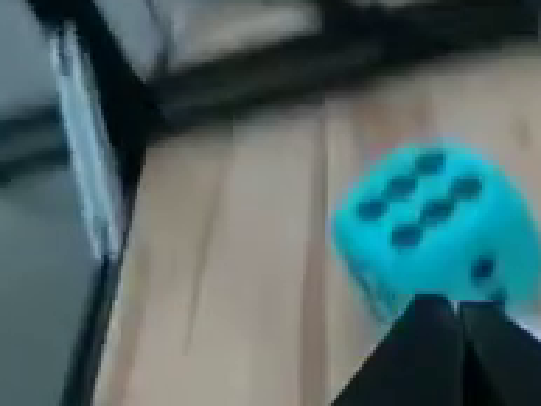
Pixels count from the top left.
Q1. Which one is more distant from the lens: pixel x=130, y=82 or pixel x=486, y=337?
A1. pixel x=130, y=82

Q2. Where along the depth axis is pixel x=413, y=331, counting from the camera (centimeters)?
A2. 9.5

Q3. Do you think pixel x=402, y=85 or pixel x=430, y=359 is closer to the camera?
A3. pixel x=430, y=359

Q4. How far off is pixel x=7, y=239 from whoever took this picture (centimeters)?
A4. 211.1

